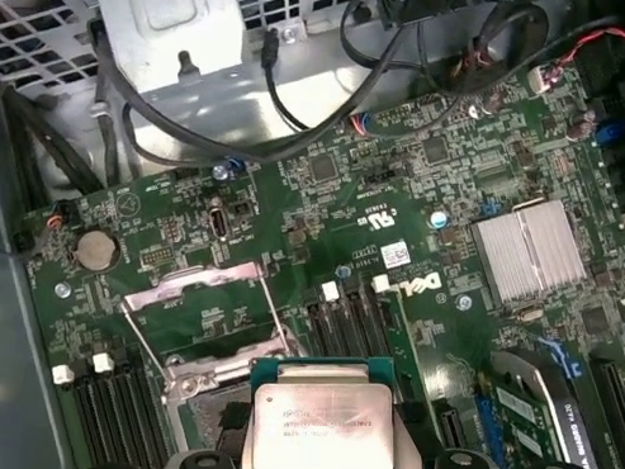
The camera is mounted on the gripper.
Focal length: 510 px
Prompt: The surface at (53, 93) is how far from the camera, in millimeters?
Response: 269 mm

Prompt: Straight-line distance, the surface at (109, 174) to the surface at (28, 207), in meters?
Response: 0.047 m

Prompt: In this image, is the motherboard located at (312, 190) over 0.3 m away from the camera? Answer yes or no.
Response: No

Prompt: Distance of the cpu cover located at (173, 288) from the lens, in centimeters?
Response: 25.3 cm

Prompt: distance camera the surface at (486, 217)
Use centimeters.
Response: 26.0 cm

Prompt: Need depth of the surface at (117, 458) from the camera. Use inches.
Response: 9.7 in

